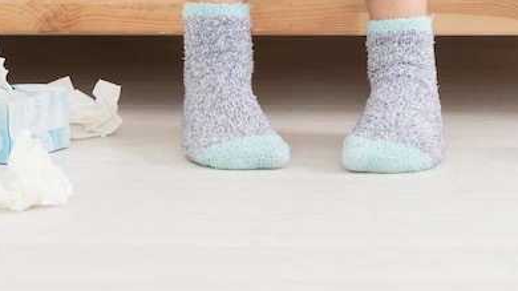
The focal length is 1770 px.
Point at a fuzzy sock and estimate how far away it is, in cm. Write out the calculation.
Pixel: (225, 92)
Edges: (206, 3), (239, 169)
Span in the image = sqrt((239 - 206)^2 + (169 - 3)^2) = 169 px
Real span ≈ 17.4 cm
Depth = focal length * real span / span in the image = 1770 * 17.4 / 169 = 182.2 cm
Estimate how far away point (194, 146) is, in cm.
180.2
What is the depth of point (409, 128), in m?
1.782
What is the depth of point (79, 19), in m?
2.022
